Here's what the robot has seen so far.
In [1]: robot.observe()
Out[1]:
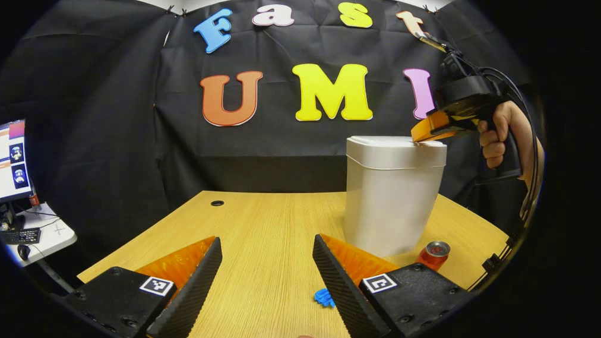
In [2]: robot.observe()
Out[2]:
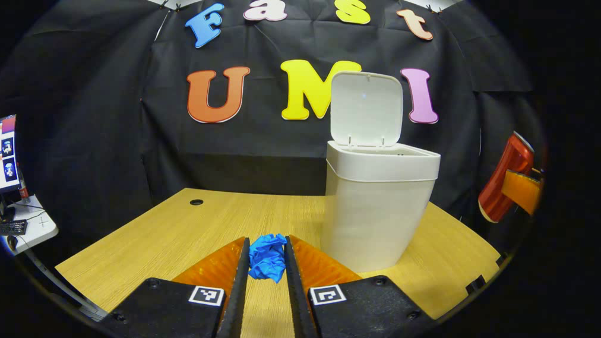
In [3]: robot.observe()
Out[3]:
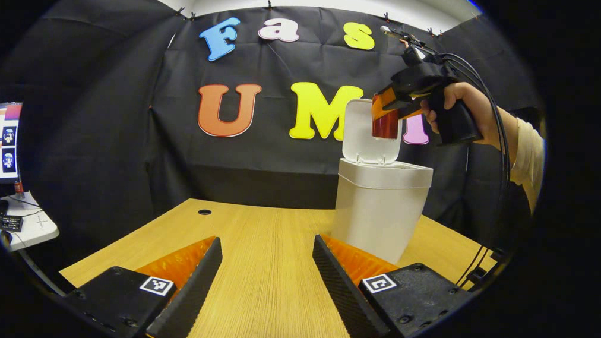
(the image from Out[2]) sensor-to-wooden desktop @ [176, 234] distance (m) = 0.425
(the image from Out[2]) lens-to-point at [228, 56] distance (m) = 0.647
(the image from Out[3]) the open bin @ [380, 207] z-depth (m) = 0.327
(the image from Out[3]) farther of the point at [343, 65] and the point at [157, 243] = point at [343, 65]
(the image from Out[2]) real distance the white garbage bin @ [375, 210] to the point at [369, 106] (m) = 0.264
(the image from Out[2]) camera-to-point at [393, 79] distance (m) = 0.364
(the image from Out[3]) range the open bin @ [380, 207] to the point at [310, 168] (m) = 0.512
